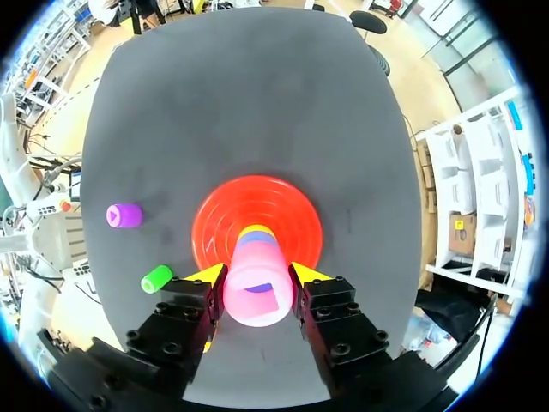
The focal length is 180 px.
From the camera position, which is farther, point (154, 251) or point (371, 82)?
point (371, 82)

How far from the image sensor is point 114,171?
0.770 ft

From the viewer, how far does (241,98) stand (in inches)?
9.70

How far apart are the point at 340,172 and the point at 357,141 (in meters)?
0.07

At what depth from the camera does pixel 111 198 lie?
0.23 metres

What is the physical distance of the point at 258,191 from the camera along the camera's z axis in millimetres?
222

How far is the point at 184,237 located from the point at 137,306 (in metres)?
0.18

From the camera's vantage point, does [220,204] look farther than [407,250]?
No

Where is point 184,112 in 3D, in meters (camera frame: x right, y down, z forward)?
(-0.127, -0.140, 0.243)

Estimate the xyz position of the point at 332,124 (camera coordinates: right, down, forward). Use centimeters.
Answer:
(10.5, -11.9, 24.9)

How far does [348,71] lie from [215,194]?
32.9 centimetres

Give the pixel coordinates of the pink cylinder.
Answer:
[256, 300]

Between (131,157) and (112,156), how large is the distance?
0.05m

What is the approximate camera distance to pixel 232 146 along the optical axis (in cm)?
24.3

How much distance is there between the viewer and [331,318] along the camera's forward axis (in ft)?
0.20

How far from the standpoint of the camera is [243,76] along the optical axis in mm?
248

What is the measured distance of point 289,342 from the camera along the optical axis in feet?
0.76

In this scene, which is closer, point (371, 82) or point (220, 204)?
point (220, 204)
